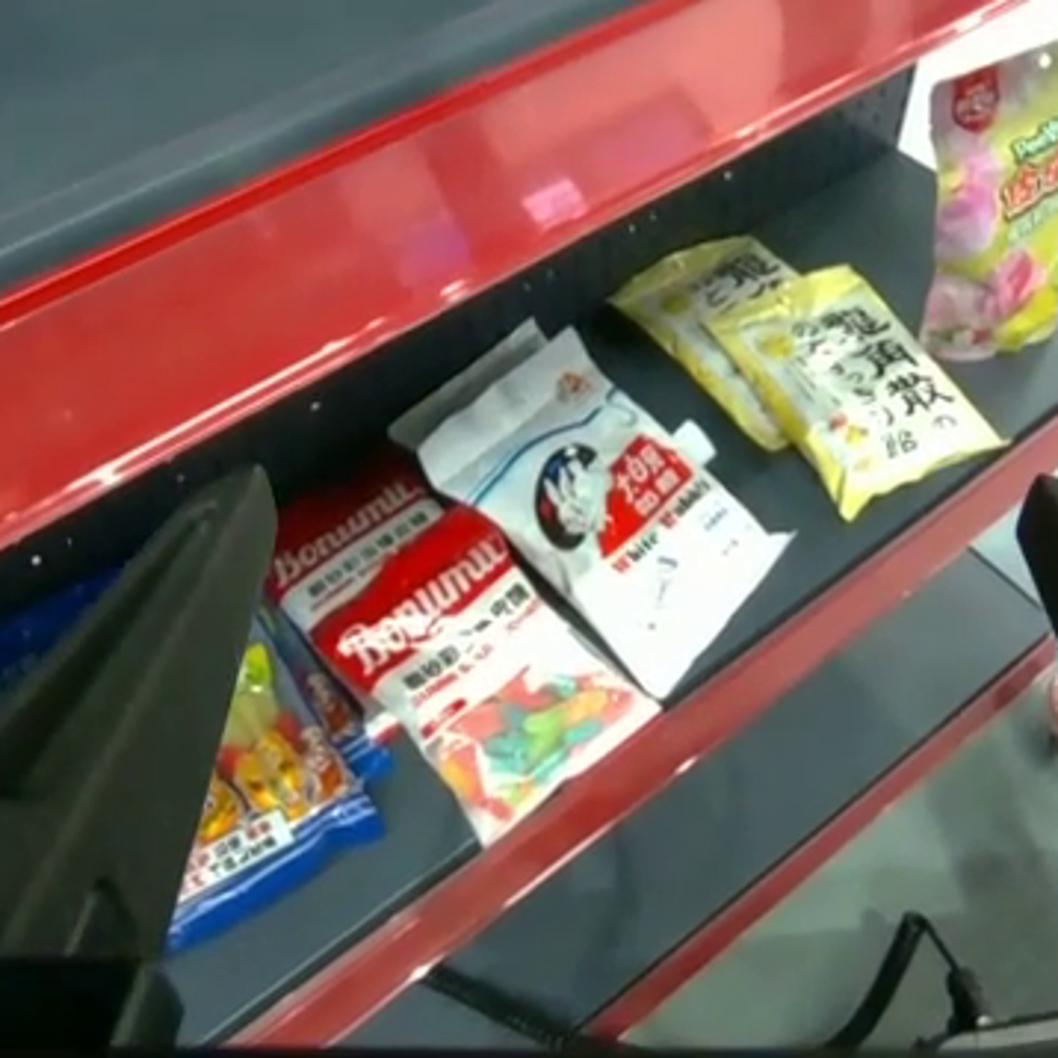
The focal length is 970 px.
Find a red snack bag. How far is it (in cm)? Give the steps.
Pixel: (447, 639)
Opposite edges: (388, 563), (571, 776)
Span in the image = √((571 - 388)² + (776 - 563)²) = 281 px
Physical span ≈ 16.6 cm
Depth = focal length × physical span / span in the image = 970 × 16.6 / 281 = 57.3 cm
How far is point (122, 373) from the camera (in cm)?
18.6
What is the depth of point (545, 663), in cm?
56.2
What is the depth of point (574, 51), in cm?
20.7
